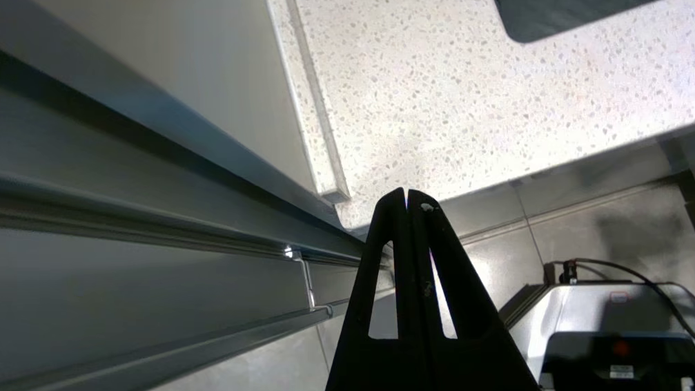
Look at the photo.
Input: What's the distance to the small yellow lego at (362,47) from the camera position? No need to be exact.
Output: Small yellow lego not found.
